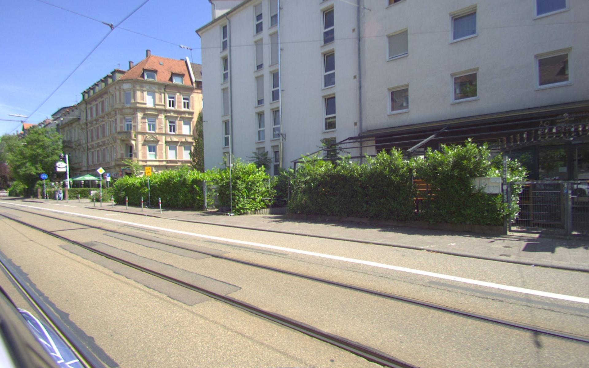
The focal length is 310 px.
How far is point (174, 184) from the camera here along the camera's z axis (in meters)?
20.4

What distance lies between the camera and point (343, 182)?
1183 centimetres

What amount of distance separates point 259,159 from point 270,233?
11921 millimetres

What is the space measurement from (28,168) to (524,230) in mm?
61239

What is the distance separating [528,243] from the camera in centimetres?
754

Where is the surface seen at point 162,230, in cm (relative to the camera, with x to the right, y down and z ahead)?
(-483, 173, 1158)

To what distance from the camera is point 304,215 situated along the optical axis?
43.3 ft

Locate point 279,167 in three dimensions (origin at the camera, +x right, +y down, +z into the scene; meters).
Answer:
(-0.76, -1.13, 22.66)

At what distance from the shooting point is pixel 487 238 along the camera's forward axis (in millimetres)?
8444

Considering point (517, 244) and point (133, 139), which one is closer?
point (517, 244)

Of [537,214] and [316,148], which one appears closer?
[537,214]

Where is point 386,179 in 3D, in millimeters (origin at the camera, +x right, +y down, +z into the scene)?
(3313, -103, 10507)

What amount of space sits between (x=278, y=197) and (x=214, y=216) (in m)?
4.06

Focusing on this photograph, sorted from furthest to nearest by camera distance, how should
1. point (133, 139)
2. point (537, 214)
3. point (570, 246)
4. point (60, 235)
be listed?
point (133, 139) → point (60, 235) → point (537, 214) → point (570, 246)

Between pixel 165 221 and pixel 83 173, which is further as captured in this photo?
pixel 83 173

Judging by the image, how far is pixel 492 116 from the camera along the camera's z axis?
512 inches

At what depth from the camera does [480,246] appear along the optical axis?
7.49 m

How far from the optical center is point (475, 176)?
8.89 metres

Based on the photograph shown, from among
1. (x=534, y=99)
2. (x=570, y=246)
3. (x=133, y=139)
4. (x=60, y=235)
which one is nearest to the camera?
(x=570, y=246)

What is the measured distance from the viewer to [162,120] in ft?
141

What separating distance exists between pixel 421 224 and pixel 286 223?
5136 millimetres

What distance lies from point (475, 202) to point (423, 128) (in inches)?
285

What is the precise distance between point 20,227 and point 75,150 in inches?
2011
